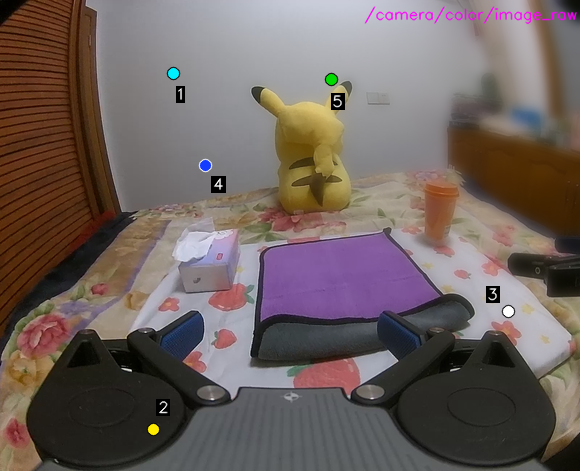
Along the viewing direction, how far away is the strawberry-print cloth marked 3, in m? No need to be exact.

~0.3 meters.

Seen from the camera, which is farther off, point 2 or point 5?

Point 5.

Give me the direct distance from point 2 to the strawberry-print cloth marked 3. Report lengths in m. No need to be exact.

~0.5 meters.

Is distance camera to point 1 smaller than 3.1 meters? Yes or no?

Yes.

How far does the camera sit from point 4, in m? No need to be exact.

~1.7 meters.

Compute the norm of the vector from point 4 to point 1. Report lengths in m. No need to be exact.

~0.7 meters.

